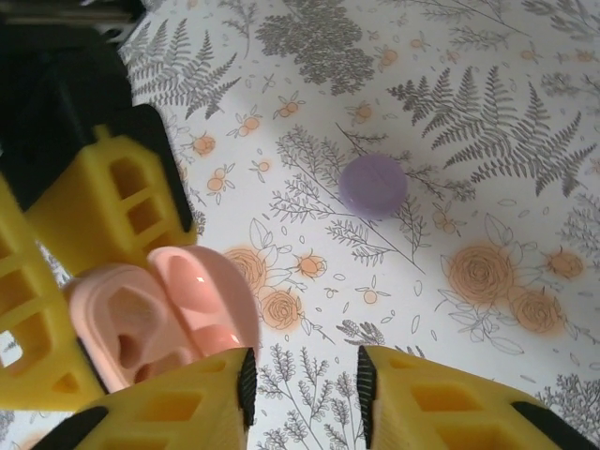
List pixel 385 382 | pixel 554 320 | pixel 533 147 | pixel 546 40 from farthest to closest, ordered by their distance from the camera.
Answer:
pixel 546 40, pixel 533 147, pixel 554 320, pixel 385 382

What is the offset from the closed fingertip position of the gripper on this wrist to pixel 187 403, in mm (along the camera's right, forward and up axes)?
(-24, -22, 1)

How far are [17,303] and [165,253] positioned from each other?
0.03 meters

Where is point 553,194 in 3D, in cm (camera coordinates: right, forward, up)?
(18.2, 26.2, 2.2)

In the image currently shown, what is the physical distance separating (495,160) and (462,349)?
14.1 cm

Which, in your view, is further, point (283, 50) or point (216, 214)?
point (283, 50)

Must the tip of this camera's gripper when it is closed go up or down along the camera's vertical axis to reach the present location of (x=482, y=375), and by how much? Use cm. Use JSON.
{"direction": "down", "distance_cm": 6.2}

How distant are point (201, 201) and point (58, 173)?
207 mm

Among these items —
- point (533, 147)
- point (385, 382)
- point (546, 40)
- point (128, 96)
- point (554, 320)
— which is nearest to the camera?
point (385, 382)

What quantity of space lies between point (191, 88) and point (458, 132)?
0.23m

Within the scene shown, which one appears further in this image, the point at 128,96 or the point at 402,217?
the point at 402,217

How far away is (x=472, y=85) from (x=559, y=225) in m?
0.13

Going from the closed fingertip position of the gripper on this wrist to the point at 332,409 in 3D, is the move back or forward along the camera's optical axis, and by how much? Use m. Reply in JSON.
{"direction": "forward", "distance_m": 0.148}

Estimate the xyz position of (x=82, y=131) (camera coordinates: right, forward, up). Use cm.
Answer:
(-5.2, 8.5, 2.2)

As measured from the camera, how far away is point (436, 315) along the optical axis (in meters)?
0.25

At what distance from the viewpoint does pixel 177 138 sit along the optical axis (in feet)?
1.04

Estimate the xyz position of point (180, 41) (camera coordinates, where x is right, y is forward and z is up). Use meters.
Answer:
(-0.118, 0.349, 0.176)

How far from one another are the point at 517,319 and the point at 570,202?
94mm

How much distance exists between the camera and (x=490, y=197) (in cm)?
26.8

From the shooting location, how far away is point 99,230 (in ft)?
0.31

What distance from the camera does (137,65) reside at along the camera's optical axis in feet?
1.14

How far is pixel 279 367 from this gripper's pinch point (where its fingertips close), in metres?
0.17

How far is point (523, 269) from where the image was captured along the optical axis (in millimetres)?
250

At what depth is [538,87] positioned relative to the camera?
0.29 metres

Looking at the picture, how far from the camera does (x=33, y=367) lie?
0.08 m

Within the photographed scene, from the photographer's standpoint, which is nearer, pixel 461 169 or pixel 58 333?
pixel 58 333

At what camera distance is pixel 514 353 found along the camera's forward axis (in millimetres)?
236
